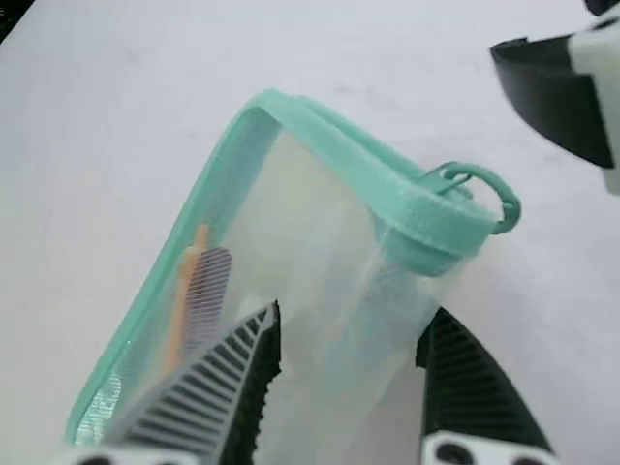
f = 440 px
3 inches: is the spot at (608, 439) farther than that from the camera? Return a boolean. true
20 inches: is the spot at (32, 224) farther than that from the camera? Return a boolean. false
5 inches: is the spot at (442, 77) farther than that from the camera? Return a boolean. true
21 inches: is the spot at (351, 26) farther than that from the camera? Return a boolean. false
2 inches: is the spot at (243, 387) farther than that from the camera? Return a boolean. true
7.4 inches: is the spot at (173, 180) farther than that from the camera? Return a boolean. true
